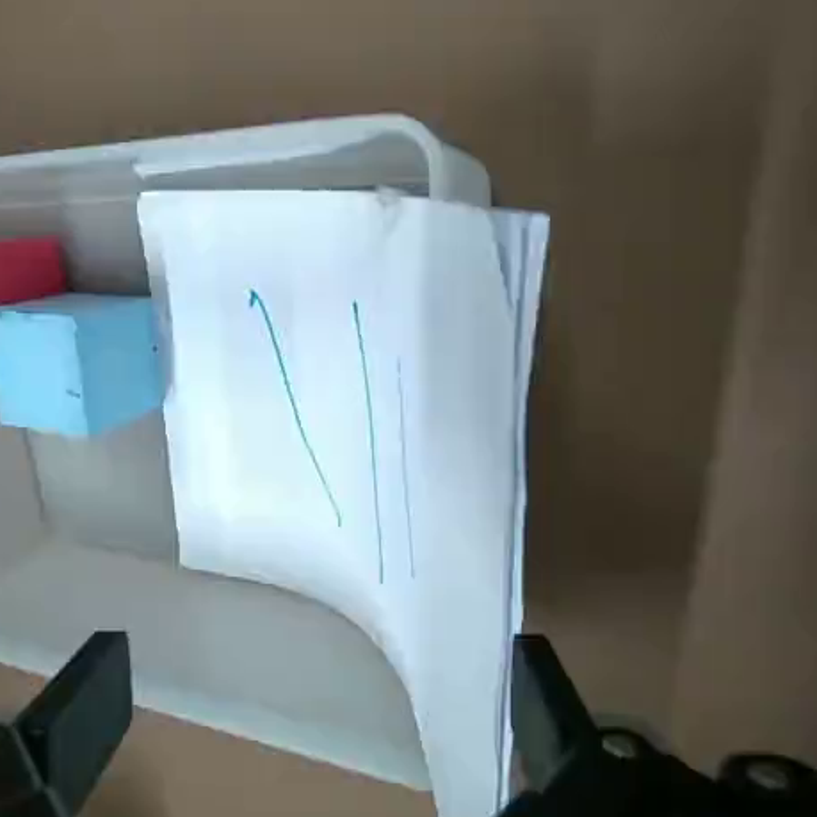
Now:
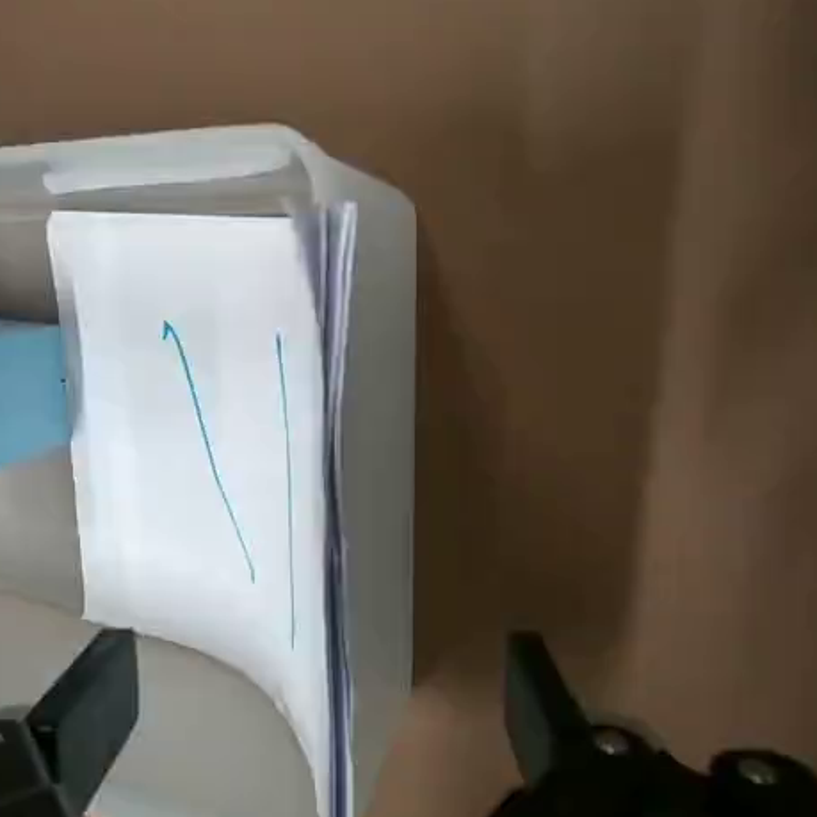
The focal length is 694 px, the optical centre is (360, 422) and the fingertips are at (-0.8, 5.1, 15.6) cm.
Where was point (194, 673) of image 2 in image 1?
[288, 609]
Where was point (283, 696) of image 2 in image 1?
[375, 628]
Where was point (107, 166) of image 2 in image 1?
[199, 154]
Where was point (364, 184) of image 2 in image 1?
[456, 161]
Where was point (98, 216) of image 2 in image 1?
[184, 194]
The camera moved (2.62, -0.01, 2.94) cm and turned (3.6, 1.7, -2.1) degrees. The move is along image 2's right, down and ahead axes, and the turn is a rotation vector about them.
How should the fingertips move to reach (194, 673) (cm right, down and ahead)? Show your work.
Match in image 1: (288, 609)
Lens distortion: small
With the camera's turn undone = (288, 609) rotated by (-3.6, -1.7, 2.1) degrees = (258, 654)
Parallax in x = 258 - 194 = 64 px
Pixels from centre = 258 - 360 = -102 px
Depth = (focal length × move right - pixels from centre × move ahead) / parallax = (694 × 2.62 - (-102) × 2.94) / 64 = (1818.28 - (-299.88)) / 64 = 2118.16 / 64 = 33.1 cm
Right of the camera ≈ -8.0 cm
Down from the camera ≈ 12.1 cm
Offset = (right, down, depth) - fingertips = (-8.0, 12.1, 33.1) - (-0.8, 5.1, 15.6) = (-7.2, 7.0, 17.5) cm
Between the fingers? no
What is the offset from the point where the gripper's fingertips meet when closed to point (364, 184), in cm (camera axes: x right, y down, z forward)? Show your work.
Match in image 1: (456, 161)
Lens distortion: small
With the camera's turn undone = (456, 161) rotated by (-3.6, -1.7, 2.1) degrees = (442, 214)
Parallax in x = 442 - 364 = 78 px
Pixels from centre = 442 - 360 = 82 px
Depth = (focal length × move right - pixels from centre × move ahead) / parallax = (694 × 2.62 - 82 × 2.94) / 78 = (1818.28 - 241.08) / 78 = 1577.2 / 78 = 20.2 cm
Right of the camera = (x - centre x) × depth / focal length = (364 - 360) × 20.2 / 694 = 0.1 cm
Down from the camera = (y - centre y) × depth / focal length = (184 - 422) × 20.2 / 694 = -6.9 cm
Offset = (right, down, depth) - fingertips = (0.1, -6.9, 20.2) - (-0.8, 5.1, 15.6) = (0.9, -12.0, 4.6) cm
Between the fingers? no
